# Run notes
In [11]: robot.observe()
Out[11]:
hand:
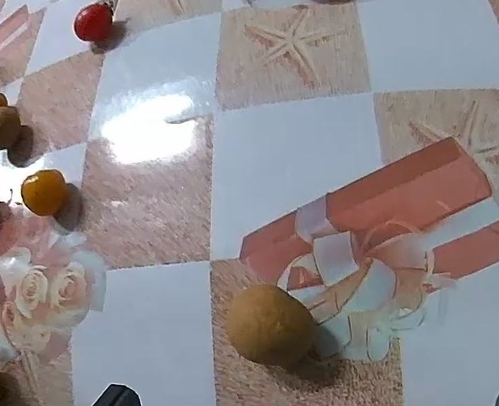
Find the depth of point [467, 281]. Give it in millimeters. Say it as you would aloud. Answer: One hundred twenty-eight millimetres.
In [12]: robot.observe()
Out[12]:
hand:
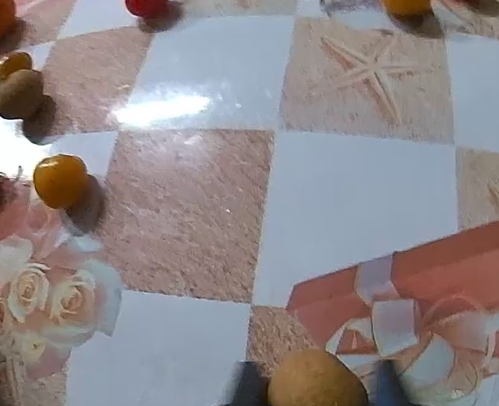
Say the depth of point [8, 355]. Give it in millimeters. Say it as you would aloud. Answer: One hundred forty-one millimetres.
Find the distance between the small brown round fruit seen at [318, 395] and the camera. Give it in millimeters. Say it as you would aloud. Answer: Ninety-six millimetres.
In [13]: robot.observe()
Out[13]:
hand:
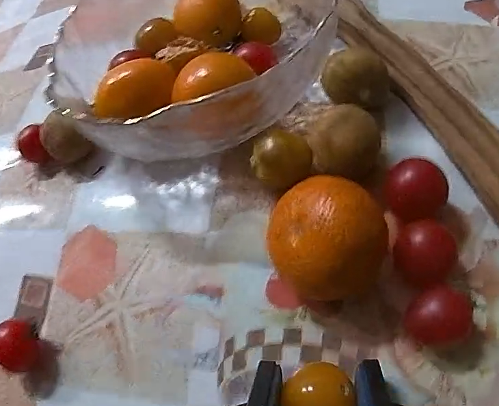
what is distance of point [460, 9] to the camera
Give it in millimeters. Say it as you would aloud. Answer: One hundred ninety-two millimetres.
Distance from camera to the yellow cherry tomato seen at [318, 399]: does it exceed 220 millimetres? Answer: No.
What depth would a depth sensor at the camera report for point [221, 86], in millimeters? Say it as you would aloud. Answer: One hundred forty-four millimetres.
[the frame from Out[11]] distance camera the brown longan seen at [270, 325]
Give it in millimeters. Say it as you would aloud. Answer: One hundred nineteen millimetres.
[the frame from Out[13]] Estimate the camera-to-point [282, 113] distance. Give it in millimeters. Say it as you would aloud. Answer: One hundred fifty-two millimetres.
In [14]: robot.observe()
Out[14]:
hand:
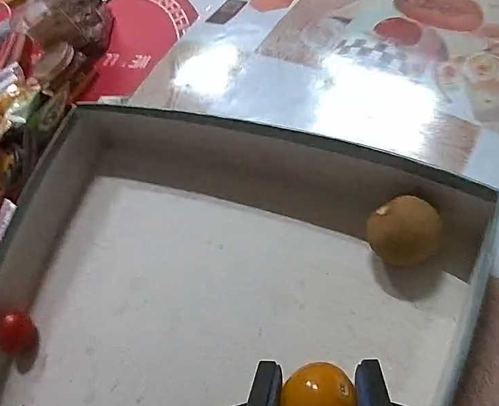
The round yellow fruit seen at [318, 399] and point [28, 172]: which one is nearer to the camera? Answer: The round yellow fruit seen at [318, 399].
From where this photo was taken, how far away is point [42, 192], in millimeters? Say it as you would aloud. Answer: Two hundred six millimetres.
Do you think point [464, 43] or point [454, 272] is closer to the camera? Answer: Point [454, 272].
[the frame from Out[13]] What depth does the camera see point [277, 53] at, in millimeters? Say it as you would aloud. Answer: One hundred eighty-three millimetres.
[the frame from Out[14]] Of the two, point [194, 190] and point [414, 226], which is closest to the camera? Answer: Point [414, 226].
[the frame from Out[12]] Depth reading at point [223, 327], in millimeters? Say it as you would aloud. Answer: One hundred thirty millimetres.
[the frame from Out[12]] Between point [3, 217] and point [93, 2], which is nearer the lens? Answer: Point [3, 217].
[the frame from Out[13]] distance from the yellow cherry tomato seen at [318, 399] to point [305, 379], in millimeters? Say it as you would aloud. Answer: Seven millimetres.
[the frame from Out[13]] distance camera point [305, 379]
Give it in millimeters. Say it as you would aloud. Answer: One hundred two millimetres.
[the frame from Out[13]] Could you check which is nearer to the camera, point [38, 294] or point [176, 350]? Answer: Point [176, 350].
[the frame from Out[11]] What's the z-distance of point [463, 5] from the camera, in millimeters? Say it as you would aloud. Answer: One hundred sixty-seven millimetres.
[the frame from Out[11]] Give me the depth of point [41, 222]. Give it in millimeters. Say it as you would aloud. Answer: One hundred eighty-five millimetres.
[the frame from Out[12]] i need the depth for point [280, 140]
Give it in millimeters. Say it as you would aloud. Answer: One hundred fifty-two millimetres.
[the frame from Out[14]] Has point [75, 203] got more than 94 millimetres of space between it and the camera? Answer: Yes.
